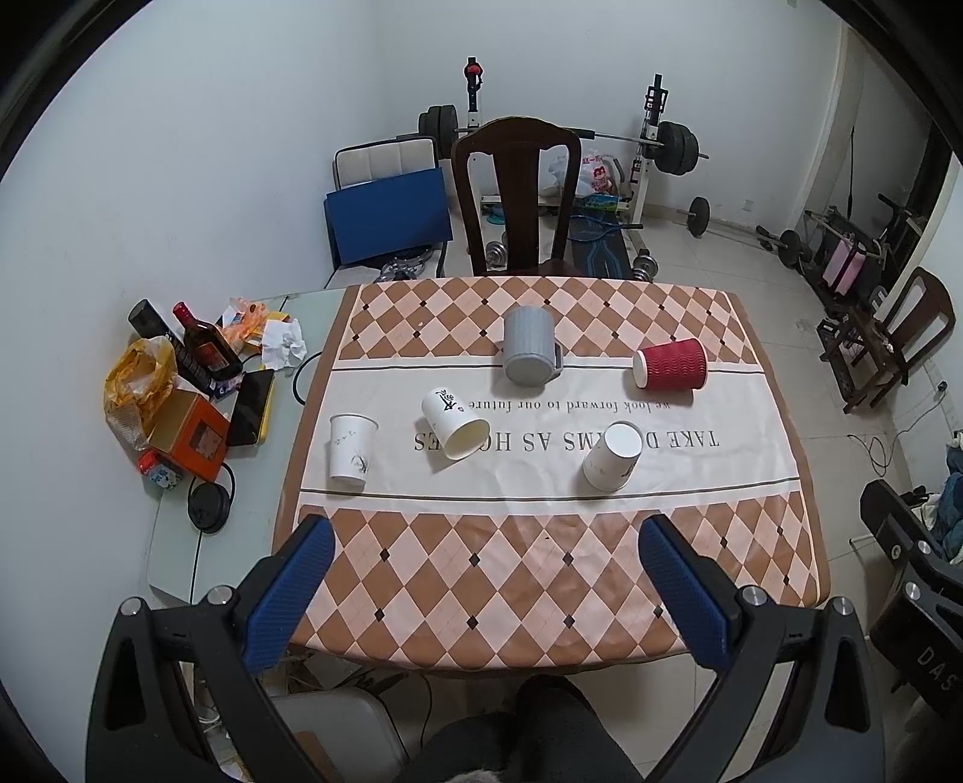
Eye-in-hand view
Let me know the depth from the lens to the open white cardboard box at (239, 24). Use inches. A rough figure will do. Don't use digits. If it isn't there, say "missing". missing
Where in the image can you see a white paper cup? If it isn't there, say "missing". (351, 449)
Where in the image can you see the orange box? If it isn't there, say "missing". (196, 437)
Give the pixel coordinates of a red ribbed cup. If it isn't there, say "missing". (670, 365)
